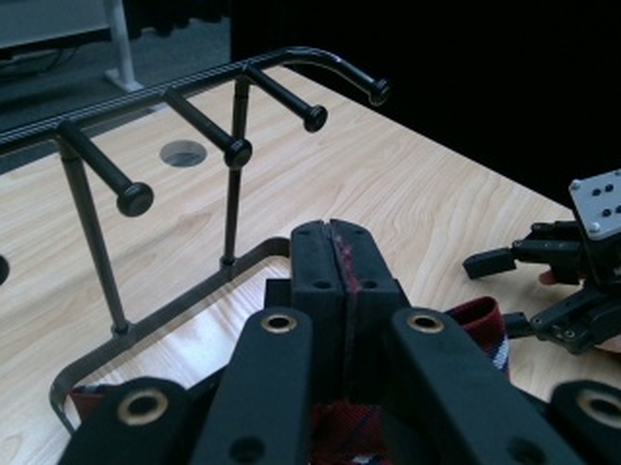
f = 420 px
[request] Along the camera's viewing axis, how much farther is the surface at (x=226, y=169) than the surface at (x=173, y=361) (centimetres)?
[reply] 16.0cm.
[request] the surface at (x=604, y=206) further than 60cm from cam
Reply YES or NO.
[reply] NO.
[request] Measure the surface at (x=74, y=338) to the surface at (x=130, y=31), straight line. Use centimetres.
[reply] 209.2cm.
